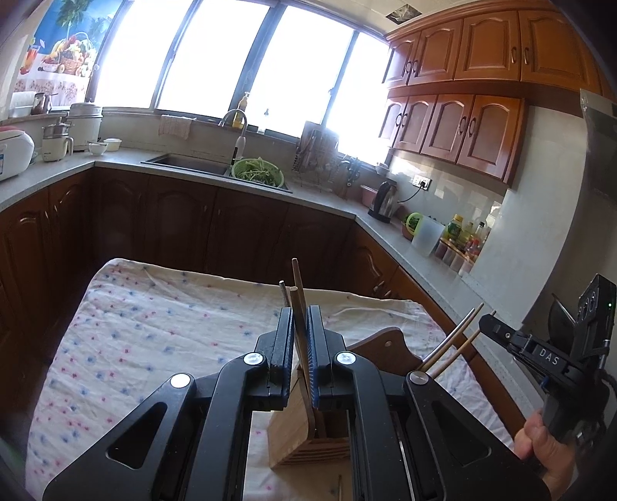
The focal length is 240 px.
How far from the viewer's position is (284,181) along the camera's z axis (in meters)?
1.388

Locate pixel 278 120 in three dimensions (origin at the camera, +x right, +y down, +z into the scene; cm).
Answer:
(-13.0, -97.4, 155.0)

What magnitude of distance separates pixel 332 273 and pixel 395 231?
1.411 feet

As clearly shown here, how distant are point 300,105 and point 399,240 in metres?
1.245

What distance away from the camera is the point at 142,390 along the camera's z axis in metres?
0.209

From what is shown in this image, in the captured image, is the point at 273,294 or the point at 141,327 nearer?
the point at 141,327

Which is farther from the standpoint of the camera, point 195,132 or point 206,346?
point 195,132

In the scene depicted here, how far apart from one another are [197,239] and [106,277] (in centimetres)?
81.4

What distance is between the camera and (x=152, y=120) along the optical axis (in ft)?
3.981

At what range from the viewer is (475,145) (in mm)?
778

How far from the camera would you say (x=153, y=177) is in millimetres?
933

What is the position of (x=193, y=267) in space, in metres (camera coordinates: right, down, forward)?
(-0.554, 0.079, 1.194)

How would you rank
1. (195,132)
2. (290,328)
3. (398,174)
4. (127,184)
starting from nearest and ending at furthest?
(290,328) < (127,184) < (195,132) < (398,174)

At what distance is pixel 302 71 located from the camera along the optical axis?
1.420m

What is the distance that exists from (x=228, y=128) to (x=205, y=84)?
0.490 metres

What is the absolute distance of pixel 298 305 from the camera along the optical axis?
118mm

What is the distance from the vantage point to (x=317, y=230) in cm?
122.8

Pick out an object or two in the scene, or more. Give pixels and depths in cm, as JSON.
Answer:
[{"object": "dark wooden board", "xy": [386, 347], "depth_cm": 18.8}, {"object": "wooden holder", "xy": [305, 432], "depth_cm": 13.4}]
